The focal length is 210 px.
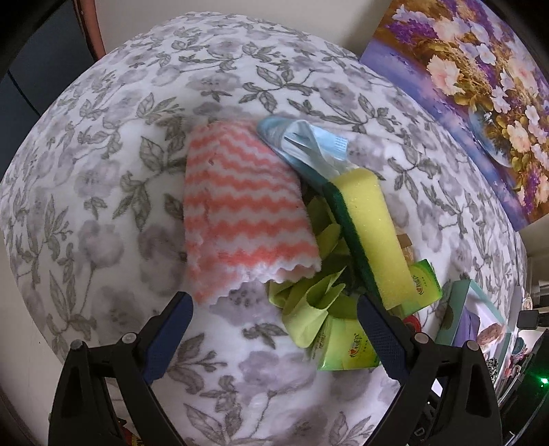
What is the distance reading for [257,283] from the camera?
171 millimetres

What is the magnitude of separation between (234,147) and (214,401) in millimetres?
221

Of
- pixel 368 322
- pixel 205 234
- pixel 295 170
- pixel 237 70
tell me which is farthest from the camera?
pixel 237 70

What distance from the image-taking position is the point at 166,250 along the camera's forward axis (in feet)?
0.542

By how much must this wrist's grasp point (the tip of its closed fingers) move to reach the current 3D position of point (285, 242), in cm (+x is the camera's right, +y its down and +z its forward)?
(0.7, -3.1, -0.3)

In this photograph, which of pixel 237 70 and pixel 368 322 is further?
pixel 237 70

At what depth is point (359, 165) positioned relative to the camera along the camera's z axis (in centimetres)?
21.4

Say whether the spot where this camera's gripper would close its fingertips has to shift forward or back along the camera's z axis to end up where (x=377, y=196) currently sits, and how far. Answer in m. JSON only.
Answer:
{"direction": "back", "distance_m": 0.021}

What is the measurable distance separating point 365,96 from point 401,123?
7.1 cm

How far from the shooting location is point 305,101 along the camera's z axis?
22.6 centimetres

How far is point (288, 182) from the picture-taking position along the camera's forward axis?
6.39 inches

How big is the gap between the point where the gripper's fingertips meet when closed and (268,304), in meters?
0.044

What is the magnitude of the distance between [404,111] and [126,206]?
1.365ft

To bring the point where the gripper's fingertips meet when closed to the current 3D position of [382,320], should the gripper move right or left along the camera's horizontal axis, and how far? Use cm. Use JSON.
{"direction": "right", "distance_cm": 5.0}

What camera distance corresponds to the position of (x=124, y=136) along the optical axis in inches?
7.18

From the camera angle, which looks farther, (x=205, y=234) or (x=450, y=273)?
(x=450, y=273)

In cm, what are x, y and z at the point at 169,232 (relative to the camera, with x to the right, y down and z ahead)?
(-9.1, -0.3, 16.9)

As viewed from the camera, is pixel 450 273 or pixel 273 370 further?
pixel 450 273

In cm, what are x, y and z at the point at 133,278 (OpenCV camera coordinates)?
(-12.4, 3.8, 15.5)

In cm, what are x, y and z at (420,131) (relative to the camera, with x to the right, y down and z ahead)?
(24.4, -17.4, 25.5)

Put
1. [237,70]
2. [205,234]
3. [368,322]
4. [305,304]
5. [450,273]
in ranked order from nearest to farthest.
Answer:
[368,322] < [305,304] < [205,234] < [450,273] < [237,70]

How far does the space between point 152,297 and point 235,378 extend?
0.100 metres

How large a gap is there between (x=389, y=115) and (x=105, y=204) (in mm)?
391

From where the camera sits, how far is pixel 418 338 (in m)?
0.064

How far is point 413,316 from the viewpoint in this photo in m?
0.168

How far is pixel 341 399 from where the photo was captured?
15.4 centimetres

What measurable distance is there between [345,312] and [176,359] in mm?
154
